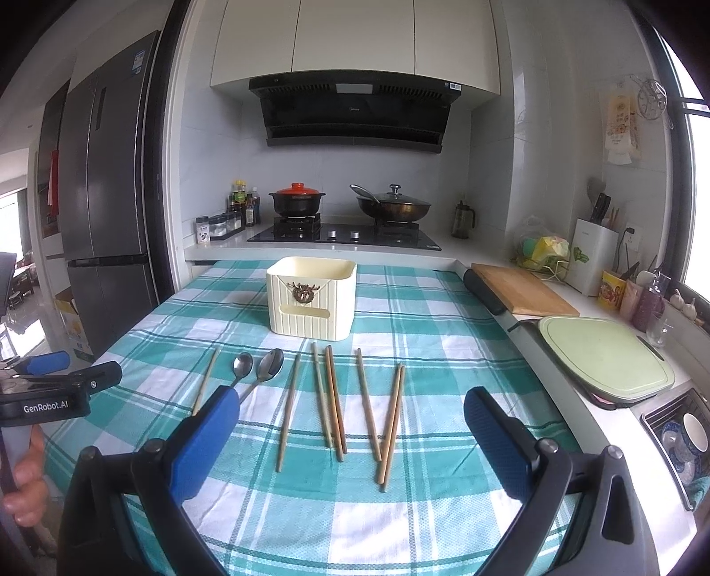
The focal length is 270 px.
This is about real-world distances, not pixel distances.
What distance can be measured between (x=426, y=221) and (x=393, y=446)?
1308 mm

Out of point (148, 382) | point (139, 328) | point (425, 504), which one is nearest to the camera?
point (425, 504)

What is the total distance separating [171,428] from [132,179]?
40.06 inches

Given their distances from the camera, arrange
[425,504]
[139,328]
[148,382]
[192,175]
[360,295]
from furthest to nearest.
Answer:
[192,175] > [360,295] > [139,328] > [148,382] > [425,504]

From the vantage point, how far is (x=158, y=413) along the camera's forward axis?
12.12 inches

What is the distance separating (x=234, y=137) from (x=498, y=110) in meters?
1.302

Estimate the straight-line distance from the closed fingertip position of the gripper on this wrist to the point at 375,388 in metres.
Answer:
0.294

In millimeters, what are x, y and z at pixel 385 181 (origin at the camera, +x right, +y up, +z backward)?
(184, 657, -1317)

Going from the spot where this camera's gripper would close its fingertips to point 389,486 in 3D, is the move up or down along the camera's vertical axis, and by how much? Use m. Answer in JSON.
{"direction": "down", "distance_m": 0.164}

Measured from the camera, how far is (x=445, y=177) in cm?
128.0

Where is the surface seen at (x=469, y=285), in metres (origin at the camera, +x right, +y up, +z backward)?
(0.348, 0.062, -0.744)

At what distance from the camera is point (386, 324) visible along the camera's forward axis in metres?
0.584

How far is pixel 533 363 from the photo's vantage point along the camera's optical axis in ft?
1.353

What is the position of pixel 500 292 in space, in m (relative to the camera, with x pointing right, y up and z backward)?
(0.354, 0.034, -0.573)

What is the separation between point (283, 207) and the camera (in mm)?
1090

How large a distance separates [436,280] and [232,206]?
1045 millimetres

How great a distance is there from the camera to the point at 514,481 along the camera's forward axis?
0.203 ft

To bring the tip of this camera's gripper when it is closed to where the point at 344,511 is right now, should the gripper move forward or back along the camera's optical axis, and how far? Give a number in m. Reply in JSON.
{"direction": "forward", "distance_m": 0.095}

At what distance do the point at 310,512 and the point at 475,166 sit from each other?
58.47 inches

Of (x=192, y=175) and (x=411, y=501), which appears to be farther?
(x=192, y=175)

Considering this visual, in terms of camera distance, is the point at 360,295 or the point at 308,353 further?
the point at 360,295

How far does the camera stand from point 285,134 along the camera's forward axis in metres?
1.144

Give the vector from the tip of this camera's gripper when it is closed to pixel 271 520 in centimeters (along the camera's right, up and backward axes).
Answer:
(-8.1, -18.1, -7.5)

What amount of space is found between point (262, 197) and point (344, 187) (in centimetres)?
45.8

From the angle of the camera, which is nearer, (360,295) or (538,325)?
(538,325)

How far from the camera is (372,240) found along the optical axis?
1.055 metres

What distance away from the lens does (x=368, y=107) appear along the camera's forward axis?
3.316 feet
